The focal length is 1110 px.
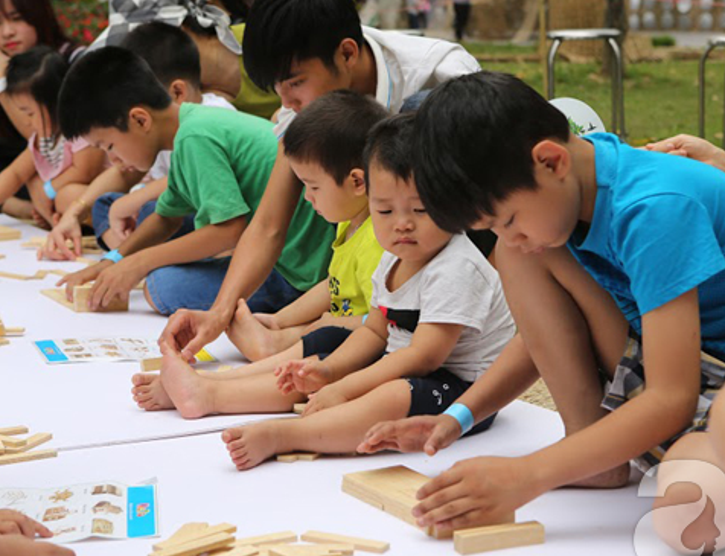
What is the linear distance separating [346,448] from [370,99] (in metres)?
1.07

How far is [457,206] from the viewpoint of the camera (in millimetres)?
1897

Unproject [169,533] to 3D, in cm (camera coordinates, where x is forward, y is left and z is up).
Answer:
(205, 36, -48)

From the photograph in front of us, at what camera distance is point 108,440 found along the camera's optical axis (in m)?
2.58

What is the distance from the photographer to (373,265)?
2.98 m

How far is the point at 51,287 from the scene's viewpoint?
4339 mm

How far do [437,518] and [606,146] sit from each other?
2.43 ft

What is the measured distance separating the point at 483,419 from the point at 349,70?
1.36m

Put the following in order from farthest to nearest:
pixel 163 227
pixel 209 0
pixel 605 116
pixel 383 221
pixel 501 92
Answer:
1. pixel 605 116
2. pixel 209 0
3. pixel 163 227
4. pixel 383 221
5. pixel 501 92

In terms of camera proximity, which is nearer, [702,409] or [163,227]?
[702,409]

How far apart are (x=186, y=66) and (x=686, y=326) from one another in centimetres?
293

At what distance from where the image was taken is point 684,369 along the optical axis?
74.1 inches

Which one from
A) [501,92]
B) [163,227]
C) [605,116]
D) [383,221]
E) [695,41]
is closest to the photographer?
[501,92]

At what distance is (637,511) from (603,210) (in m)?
0.60

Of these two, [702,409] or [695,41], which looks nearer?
[702,409]

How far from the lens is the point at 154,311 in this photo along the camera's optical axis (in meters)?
3.93

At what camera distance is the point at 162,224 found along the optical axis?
13.2 feet

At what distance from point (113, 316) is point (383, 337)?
141 centimetres

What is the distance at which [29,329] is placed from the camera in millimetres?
3652

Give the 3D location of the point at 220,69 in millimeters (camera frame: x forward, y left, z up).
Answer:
(4783, 619, 907)

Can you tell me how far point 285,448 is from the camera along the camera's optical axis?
7.99ft

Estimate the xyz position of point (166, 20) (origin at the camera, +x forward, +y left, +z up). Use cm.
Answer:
(468, 83, 110)

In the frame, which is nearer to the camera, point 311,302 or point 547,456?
point 547,456
